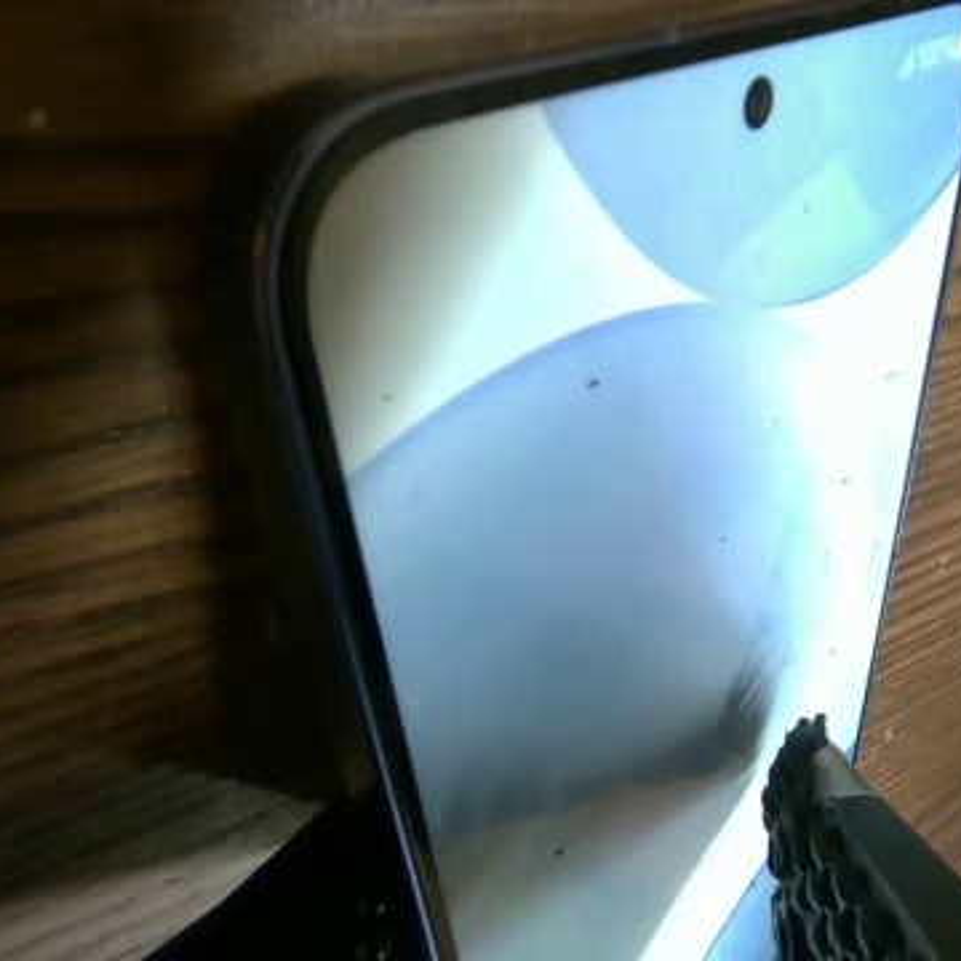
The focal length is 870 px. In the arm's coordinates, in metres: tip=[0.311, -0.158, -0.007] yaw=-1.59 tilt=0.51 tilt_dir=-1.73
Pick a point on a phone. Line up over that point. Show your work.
Phone: pixel (601, 249)
Spot straight below the gripper: (562, 789)
Gap right in the picture ≈ 0.004 m
Gap up in the picture ≈ 0.058 m
Picture right, in the arm's axes = (cos(yaw), sin(yaw)) = (cos(-1.59), sin(-1.59)) = (-0.019, -1.000)
Picture up, in the arm's axes = (-sin(yaw), cos(yaw)) = (1.000, -0.019)
Move = gap right · picture right + gap up · picture up = 0.004 · (-0.019, -1.000) + 0.058 · (1.000, -0.019) = (0.058, -0.005) m
New position = tip + move = (0.311, -0.158) + (0.058, -0.005) = (0.369, -0.163) m
Length of the move = √(0.058² + (-0.005)²) = 0.058 m
Lined up before moving (within 0.02 m)? 0.058 ≥ 0.02, so no
